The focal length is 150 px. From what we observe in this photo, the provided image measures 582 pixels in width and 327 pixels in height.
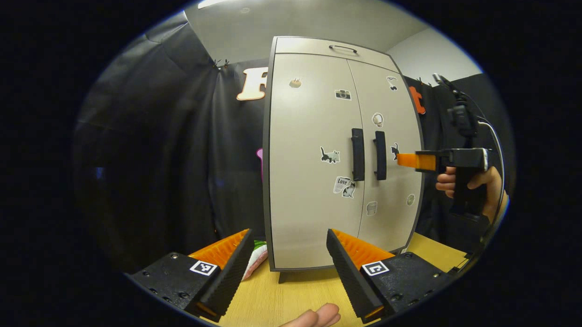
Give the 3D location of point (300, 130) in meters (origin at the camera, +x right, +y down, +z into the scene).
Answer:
(0.023, -0.092, 0.354)

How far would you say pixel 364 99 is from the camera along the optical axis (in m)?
0.37

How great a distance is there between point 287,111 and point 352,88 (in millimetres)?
218

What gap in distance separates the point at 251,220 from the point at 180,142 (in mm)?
590

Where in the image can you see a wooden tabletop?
[291,295]

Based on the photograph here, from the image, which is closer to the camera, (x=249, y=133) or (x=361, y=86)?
(x=361, y=86)

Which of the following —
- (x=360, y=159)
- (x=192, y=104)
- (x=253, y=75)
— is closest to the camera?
(x=360, y=159)

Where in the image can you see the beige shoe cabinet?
(305, 182)

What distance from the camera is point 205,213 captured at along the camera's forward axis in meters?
0.68

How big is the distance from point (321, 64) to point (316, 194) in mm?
439

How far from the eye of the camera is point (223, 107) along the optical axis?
2.463ft

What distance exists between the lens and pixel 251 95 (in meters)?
0.74

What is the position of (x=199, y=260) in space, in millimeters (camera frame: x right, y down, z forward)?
(-64, 77, 69)

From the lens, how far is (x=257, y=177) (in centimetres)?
76.3

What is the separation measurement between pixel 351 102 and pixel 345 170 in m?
0.22

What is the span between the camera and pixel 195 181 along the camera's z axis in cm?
62.1

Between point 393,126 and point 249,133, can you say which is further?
point 249,133

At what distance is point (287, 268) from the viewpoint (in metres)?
0.36

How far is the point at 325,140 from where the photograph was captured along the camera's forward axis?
35.7 cm

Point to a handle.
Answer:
(343, 48)
